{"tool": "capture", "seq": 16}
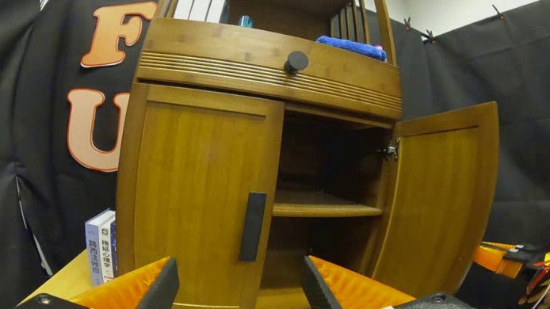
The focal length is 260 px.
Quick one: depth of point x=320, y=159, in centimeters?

85.7

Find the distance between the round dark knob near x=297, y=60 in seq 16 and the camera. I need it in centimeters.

41.2

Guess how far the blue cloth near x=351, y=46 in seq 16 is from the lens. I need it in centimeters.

51.4

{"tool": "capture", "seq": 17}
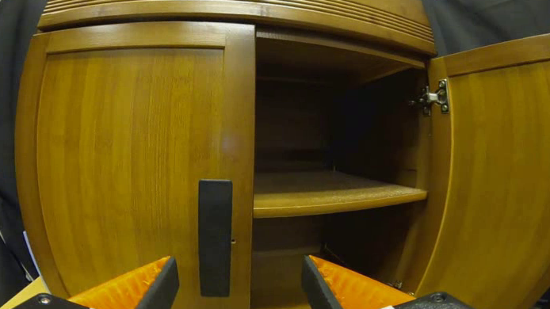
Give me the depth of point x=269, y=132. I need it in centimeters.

61.3

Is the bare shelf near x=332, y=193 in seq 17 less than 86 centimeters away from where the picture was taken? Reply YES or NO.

YES

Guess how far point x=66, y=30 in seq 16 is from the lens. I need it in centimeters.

61.3

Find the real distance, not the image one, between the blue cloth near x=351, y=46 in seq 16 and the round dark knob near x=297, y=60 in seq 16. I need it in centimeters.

19.6

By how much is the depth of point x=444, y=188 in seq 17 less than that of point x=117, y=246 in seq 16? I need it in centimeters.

7.1

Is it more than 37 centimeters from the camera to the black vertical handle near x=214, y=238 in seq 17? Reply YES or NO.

NO

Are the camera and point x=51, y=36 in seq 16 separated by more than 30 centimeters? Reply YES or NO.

YES

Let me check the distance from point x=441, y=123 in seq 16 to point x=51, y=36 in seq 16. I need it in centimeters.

125.3

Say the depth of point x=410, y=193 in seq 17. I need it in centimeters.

33.2

